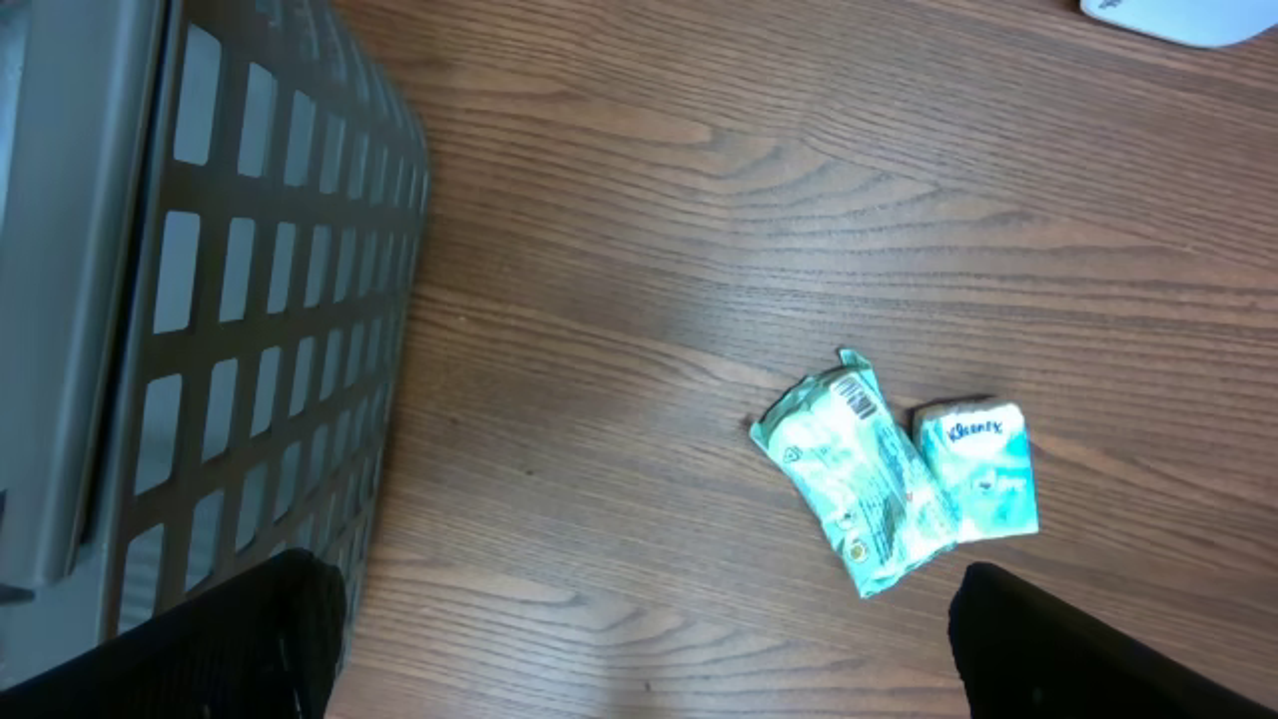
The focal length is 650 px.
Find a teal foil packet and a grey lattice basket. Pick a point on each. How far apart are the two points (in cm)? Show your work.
Teal foil packet: pixel (827, 432), depth ~ 35.7 cm
Grey lattice basket: pixel (272, 230), depth ~ 17.1 cm
Gap across the image ~ 21.3 cm
Depth gap = 35.7 - 17.1 = 18.6 cm
Distance = sqrt(gap across the image**2 + depth gap**2) = sqrt(21.3**2 + 18.6**2) = 28.3 cm
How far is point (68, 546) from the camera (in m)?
0.102
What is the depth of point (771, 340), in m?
0.374
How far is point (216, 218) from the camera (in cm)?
14.3
